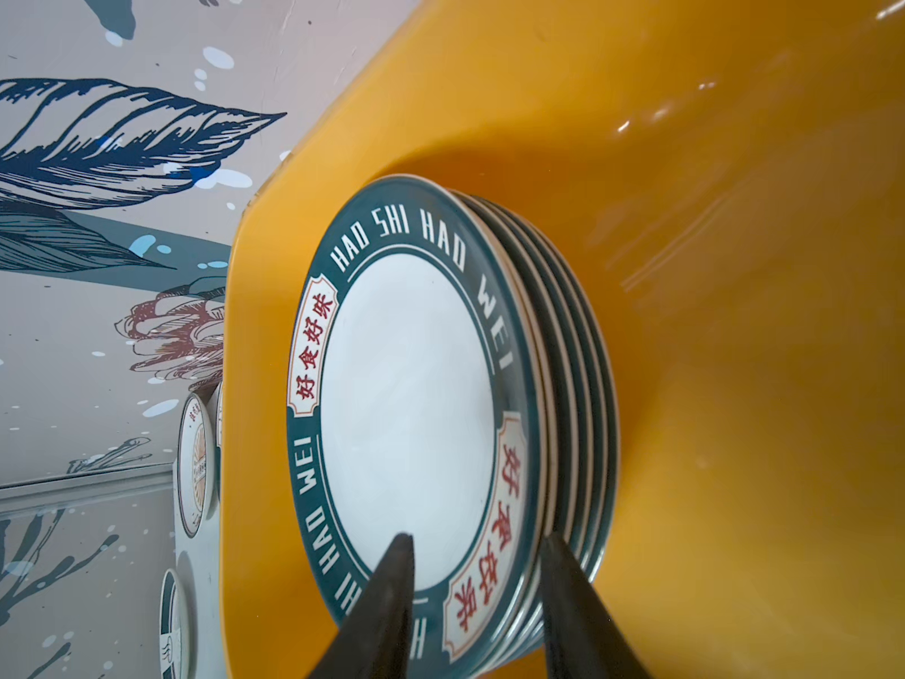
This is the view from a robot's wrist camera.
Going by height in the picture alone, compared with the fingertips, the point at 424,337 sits higher.
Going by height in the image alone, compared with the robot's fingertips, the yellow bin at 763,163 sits higher.
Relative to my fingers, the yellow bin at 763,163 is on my right.
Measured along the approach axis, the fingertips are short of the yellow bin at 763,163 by 5 cm.
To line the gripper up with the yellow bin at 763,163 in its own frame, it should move 8 cm right and 8 cm up.
